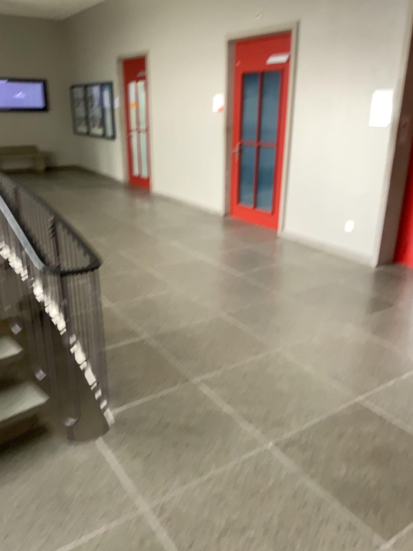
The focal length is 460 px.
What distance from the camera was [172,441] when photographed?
2293 mm

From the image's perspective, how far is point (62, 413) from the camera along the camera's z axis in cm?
224

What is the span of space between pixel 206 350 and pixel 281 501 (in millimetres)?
1332

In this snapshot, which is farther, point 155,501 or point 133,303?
point 133,303

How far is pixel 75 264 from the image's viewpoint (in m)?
2.69

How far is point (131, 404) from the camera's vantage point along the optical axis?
102 inches

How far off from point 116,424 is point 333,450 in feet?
3.70

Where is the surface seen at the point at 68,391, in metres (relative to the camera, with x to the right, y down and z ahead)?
(-0.71, 0.63, 2.35)

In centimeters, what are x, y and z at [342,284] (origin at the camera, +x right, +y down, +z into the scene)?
(130, 14, 435)

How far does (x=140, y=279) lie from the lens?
14.5 ft

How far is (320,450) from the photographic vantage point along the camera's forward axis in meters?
2.26

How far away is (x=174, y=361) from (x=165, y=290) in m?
1.24

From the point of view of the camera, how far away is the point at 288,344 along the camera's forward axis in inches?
129

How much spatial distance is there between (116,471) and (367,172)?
3803mm

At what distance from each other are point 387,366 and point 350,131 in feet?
8.93

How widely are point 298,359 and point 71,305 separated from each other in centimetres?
154

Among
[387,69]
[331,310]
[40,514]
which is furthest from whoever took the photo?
[387,69]

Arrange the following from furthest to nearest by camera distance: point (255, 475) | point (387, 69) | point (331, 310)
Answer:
point (387, 69) → point (331, 310) → point (255, 475)

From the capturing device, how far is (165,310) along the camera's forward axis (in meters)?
3.80

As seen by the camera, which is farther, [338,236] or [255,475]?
[338,236]

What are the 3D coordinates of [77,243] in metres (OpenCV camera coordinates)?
(-0.77, -0.16, 2.74)

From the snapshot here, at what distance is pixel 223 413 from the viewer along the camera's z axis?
251 centimetres
